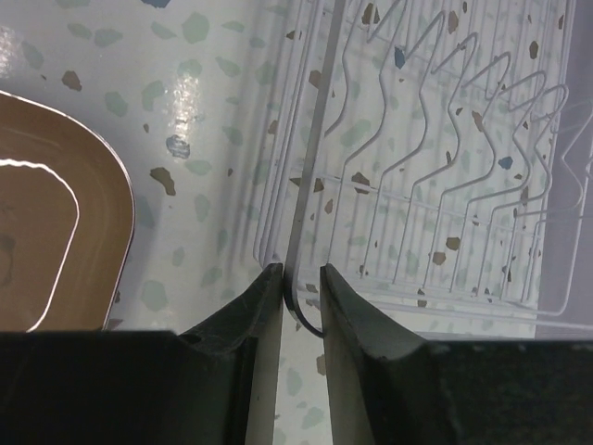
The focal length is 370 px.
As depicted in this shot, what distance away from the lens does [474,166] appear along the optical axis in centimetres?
33.5

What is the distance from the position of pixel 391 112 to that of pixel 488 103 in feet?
0.39

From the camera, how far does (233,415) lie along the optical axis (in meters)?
0.06

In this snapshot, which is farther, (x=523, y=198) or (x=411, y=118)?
(x=523, y=198)

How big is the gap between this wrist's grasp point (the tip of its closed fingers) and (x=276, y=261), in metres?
0.11

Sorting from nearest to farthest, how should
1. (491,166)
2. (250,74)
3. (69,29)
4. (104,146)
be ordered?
(104,146) → (69,29) → (250,74) → (491,166)

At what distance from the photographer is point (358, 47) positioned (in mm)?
276

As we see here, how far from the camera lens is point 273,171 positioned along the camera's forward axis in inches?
9.86

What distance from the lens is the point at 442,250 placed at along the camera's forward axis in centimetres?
32.1

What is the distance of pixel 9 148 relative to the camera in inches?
7.02

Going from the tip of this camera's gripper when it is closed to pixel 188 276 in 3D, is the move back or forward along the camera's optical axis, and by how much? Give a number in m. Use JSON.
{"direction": "forward", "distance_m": 0.079}

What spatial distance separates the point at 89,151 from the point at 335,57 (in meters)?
0.18

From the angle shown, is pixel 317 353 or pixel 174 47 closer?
pixel 174 47

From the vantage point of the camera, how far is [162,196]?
220mm

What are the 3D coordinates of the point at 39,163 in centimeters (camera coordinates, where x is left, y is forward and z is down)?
(13.4, 18.3, -3.3)

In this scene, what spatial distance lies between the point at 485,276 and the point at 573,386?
1.156 ft

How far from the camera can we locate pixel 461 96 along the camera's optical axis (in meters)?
0.33

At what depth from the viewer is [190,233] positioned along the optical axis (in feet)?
0.75

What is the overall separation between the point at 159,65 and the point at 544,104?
37.6cm

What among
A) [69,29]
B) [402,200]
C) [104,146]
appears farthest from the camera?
[402,200]

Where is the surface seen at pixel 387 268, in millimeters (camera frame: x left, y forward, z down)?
(-68, 296, 33)

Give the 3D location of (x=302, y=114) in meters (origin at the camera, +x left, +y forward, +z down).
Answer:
(0.001, 0.259, -0.081)

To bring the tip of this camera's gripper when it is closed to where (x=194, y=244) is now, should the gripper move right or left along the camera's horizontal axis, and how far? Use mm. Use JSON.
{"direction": "left", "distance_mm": 68}

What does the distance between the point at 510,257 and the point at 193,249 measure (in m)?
0.30

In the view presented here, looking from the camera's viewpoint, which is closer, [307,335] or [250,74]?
[250,74]

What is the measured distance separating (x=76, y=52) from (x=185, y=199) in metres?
0.10

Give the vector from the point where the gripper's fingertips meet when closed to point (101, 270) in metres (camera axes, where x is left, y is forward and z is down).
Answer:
(0.102, 0.035, 0.004)
